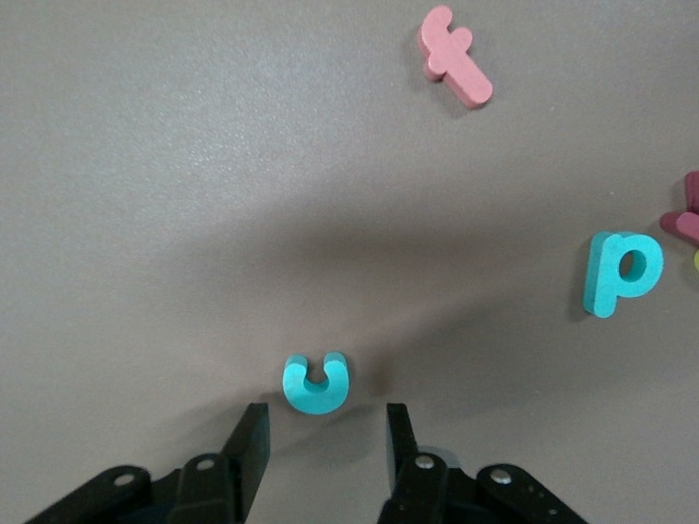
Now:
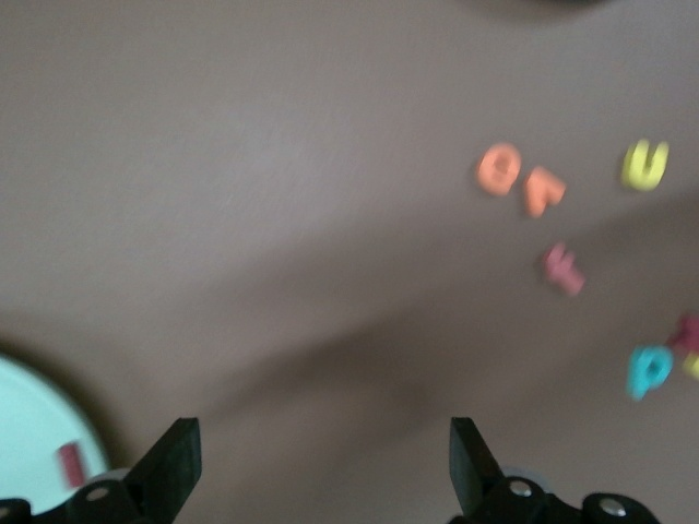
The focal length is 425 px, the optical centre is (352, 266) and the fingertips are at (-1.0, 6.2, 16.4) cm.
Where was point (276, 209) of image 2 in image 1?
out of view
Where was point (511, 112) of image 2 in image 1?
out of view
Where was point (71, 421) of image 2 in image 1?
out of view
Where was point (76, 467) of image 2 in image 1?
out of view
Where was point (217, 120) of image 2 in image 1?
out of view
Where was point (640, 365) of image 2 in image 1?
[605, 262]
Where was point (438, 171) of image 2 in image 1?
out of view
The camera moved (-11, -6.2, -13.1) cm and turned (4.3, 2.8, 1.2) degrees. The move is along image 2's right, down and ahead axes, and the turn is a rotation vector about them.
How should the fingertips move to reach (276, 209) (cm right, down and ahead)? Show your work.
Match in image 1: out of view, so can't triangulate
Depth by eye ≈ 25.5 cm
Right of the camera = (x - centre x) · depth / focal length = (276 - 352) · 25.5 / 425 = -4.6 cm
Down from the camera = (y - centre y) · depth / focal length = (209 - 266) · 25.5 / 425 = -3.4 cm
From the fingertips = (right, down, depth) - fingertips = (-4.6, -3.4, 25.5) - (-1.0, 6.2, 16.4) = (-3.6, -9.6, 9.1) cm
Would the fingertips close on that exact spot? no
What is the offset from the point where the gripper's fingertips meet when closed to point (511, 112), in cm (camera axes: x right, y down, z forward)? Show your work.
Match in image 1: out of view, so can't triangulate
Depth by eye ≈ 26.4 cm
Right of the camera ≈ 10.0 cm
Down from the camera ≈ -9.7 cm
From the fingertips = (right, down, depth) - fingertips = (10.0, -9.7, 26.4) - (-1.0, 6.2, 16.4) = (11.0, -15.9, 10.0) cm
Would the fingertips close on that exact spot? no
